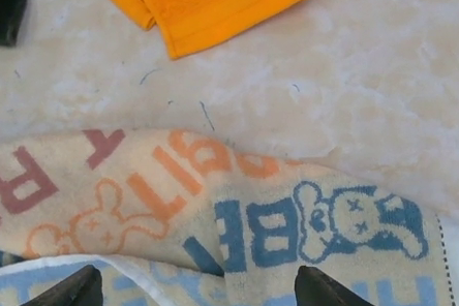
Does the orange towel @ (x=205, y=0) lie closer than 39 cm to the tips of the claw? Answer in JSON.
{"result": true}

